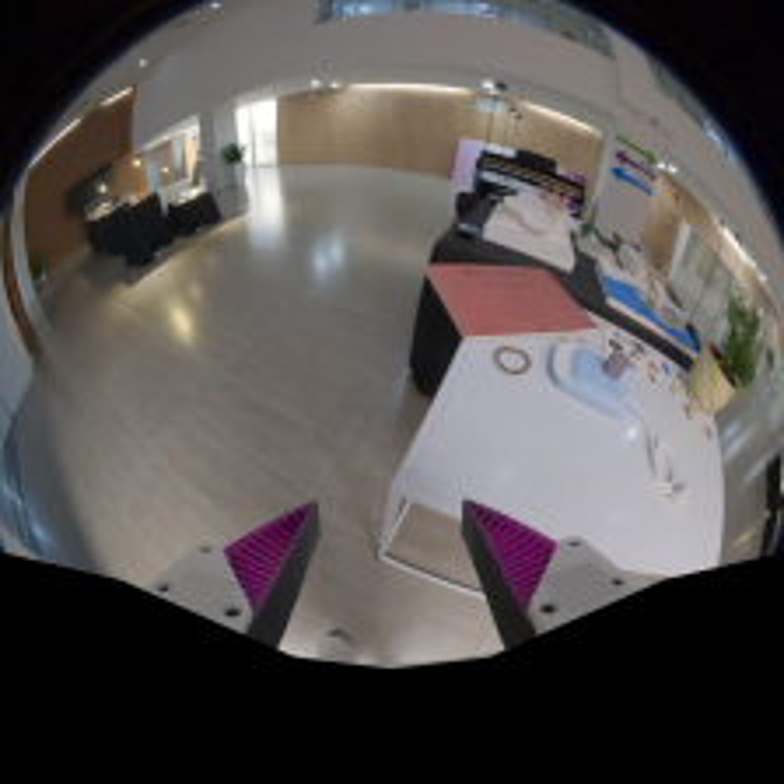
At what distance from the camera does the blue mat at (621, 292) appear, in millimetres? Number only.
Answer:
786
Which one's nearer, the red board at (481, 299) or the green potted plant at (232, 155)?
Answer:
red board
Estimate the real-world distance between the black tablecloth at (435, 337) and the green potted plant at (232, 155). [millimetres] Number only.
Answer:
5426
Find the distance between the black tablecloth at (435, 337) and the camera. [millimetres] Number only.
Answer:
1195
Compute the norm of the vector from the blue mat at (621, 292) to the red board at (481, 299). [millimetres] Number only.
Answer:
629
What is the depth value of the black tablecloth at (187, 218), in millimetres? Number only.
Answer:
2415
